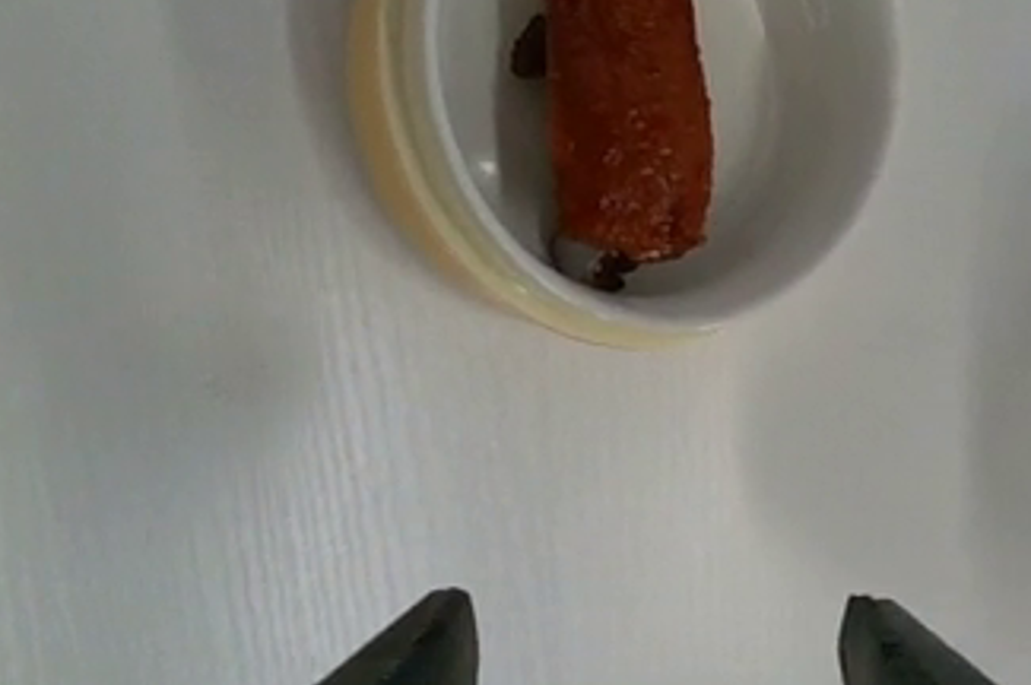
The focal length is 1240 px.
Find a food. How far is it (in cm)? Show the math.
Location: (610, 42)
Opposite edges: (551, 101), (705, 85)
Apparent size = √((705 - 551)² + (101 - 85)²) = 155 px
True size ≈ 3.3 cm
Distance from the camera = focal length × true size / apparent size = 1240 × 3.3 / 155 = 26.4 cm
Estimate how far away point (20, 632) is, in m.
0.26
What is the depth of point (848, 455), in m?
0.35
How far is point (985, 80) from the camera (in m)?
0.35
